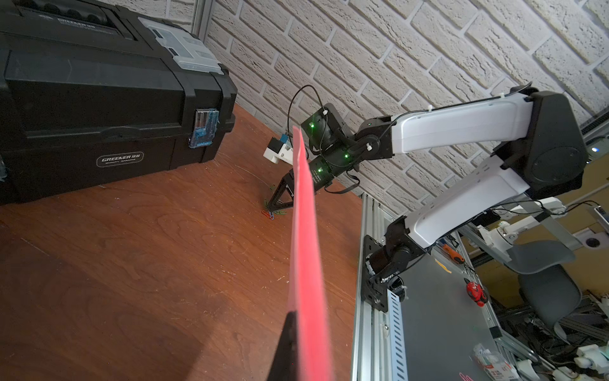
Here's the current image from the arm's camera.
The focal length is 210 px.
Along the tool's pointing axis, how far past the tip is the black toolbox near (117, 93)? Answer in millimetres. 224 mm
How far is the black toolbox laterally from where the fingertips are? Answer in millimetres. Left: 223 mm
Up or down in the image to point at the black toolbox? Up
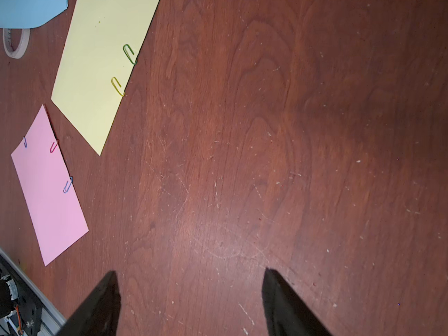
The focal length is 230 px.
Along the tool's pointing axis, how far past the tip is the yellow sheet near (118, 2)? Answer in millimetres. 259 mm
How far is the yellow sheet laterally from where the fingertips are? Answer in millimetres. Left: 92 mm
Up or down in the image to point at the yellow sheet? Up
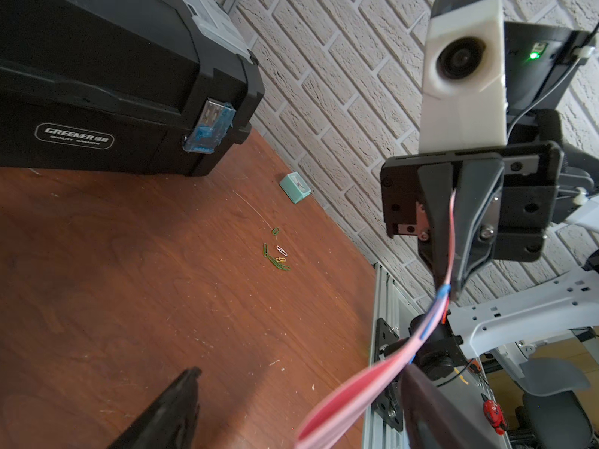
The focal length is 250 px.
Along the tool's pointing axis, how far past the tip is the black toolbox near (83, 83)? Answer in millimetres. 178 mm
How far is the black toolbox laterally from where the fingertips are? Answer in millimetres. Left: 181 mm
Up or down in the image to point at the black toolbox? Up
